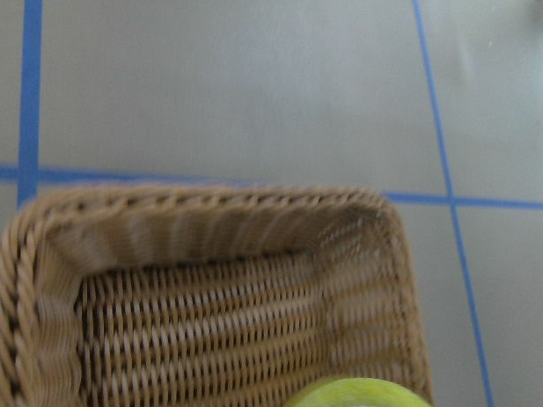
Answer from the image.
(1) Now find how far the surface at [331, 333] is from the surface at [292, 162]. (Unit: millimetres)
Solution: 135 millimetres
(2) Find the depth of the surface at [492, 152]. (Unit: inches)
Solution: 19 inches
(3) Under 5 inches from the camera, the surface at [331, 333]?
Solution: no
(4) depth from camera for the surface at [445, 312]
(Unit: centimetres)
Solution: 38 centimetres
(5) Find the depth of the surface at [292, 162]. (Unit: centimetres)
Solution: 33 centimetres
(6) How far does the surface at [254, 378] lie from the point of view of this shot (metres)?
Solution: 0.27 metres
